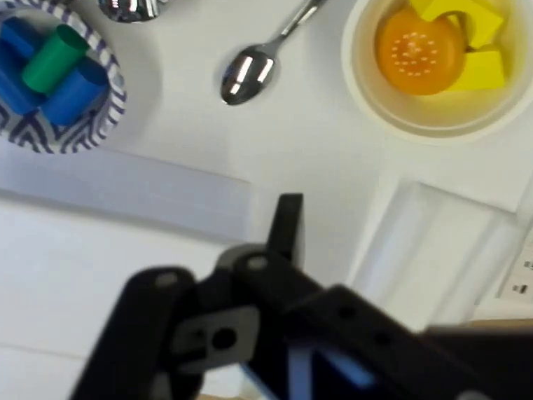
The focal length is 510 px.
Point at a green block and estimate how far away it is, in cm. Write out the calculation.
Location: (55, 59)
Edges: (31, 89), (77, 33)
Span in the image = √((77 − 31)² + (89 − 33)²) = 72 px
Real span ≈ 6.3 cm
Depth = focal length × real span / span in the image = 510 × 6.3 / 72 = 44.6 cm
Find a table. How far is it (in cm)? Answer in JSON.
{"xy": [171, 112], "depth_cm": 48.8}
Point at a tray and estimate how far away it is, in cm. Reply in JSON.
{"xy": [437, 251], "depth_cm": 57.9}
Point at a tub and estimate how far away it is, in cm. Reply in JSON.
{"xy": [24, 265], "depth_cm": 43.6}
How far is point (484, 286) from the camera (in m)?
0.61
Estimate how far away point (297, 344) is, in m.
0.09
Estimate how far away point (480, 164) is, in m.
0.52
